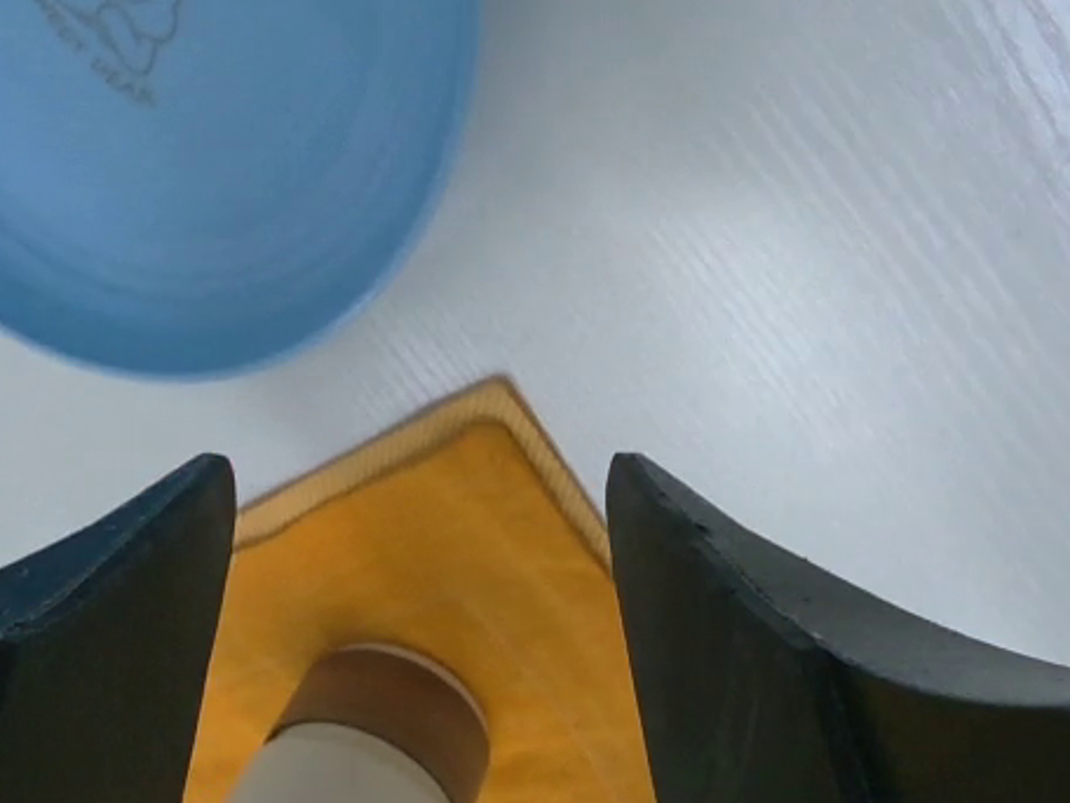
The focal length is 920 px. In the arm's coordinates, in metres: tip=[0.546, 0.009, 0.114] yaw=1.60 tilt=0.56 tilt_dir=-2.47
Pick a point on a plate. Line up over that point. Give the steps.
Plate: pixel (125, 38)
Spot straight below the gripper: (550, 284)
Offset right in the image ≈ -0.109 m
Offset up in the image ≈ 0.053 m
Image right, in the arm's axes = (cos(yaw), sin(yaw)) = (cos(1.60), sin(1.60)) = (-0.029, 1.000)
Image up, in the arm's axes = (-sin(yaw), cos(yaw)) = (-1.000, -0.029)
Move = offset right × image right + offset up × image up = -0.109 × (-0.029, 1.000) + 0.053 × (-1.000, -0.029) = (-0.050, -0.111) m
Goal = tip + move = (0.546, 0.009) + (-0.050, -0.111) = (0.496, -0.102) m
Length of the move = √((-0.050)² + (-0.111)²) = 0.122 m
Lined up before moving (within 0.02 m)? 0.122 ≥ 0.02, so no
